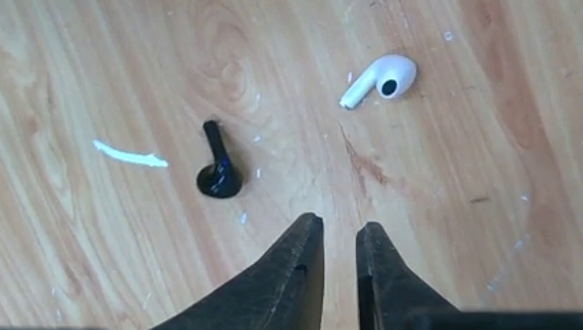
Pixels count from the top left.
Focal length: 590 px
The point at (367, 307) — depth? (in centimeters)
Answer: 8.9 cm
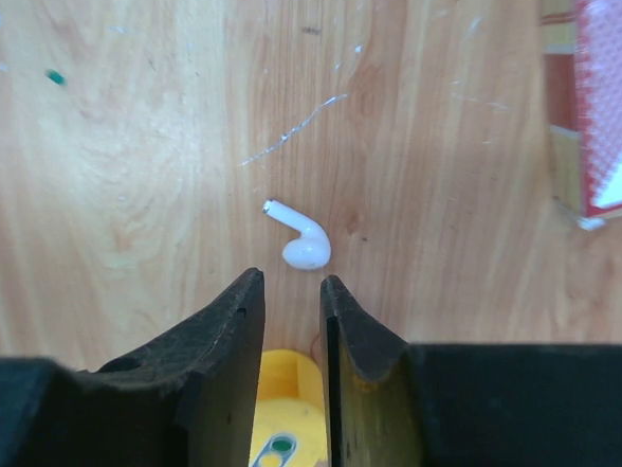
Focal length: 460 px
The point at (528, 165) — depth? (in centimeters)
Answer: 17.5 cm
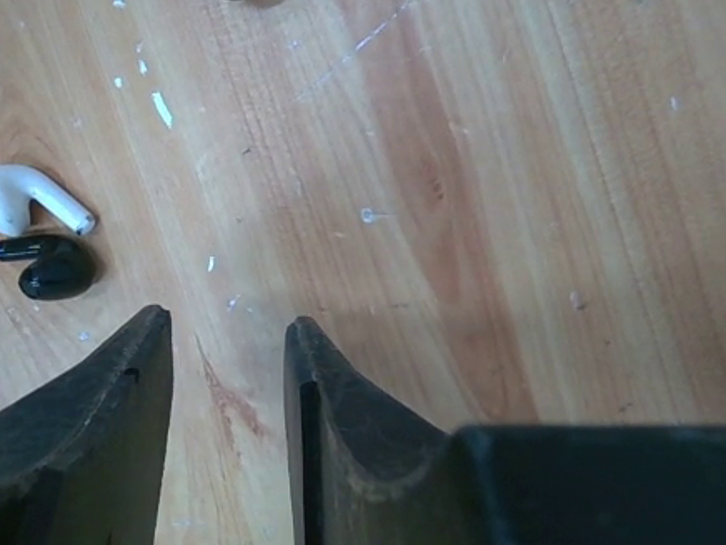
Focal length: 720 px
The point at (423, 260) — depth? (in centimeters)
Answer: 15.6 cm
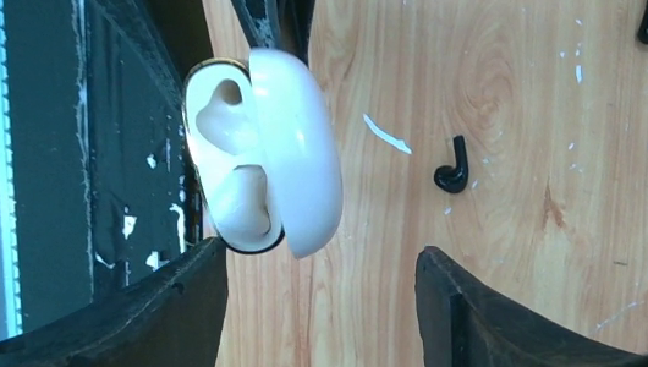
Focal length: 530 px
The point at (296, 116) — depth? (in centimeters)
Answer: 11.9 cm
